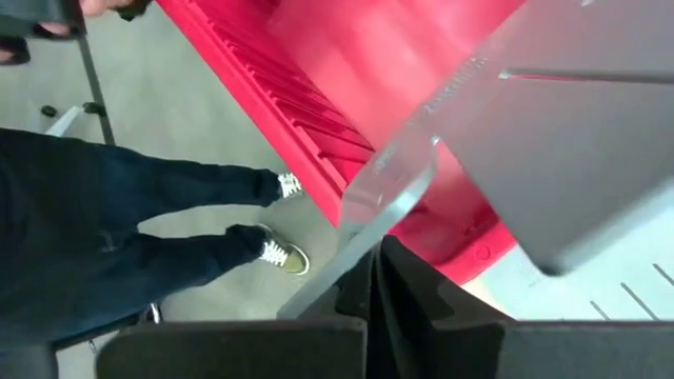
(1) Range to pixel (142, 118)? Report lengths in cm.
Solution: About 159.8cm
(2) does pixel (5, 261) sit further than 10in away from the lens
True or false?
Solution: True
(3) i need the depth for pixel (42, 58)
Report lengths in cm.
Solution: About 193.5cm
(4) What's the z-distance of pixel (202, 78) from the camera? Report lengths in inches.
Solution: About 57.7in
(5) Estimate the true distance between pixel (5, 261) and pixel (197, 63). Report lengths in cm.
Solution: About 122.2cm
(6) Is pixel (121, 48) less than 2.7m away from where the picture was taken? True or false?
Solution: True
